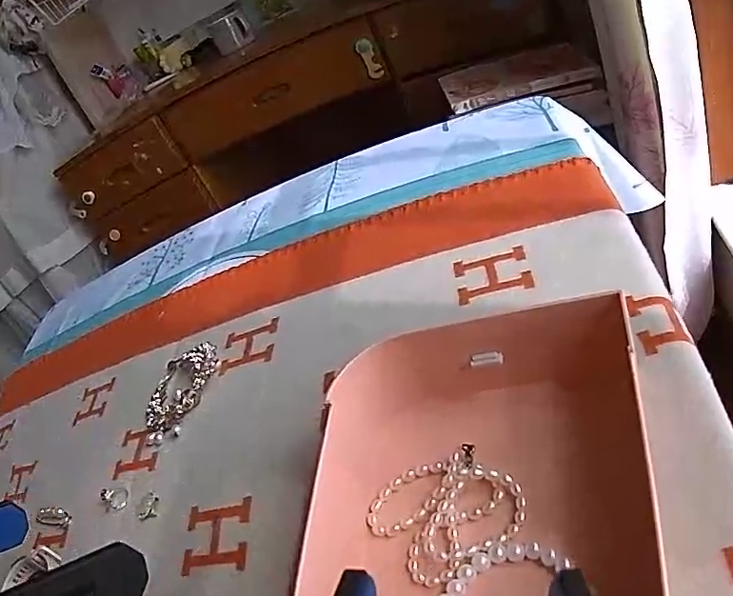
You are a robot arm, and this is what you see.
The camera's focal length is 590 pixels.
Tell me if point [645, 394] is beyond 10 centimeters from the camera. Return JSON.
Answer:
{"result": true}
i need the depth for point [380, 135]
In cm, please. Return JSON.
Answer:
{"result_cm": 130.6}
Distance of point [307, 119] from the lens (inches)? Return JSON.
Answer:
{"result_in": 51.0}
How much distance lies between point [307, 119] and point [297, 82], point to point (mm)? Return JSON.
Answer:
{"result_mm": 147}
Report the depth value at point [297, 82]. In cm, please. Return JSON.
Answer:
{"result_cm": 115.5}
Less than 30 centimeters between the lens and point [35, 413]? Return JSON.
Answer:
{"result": false}
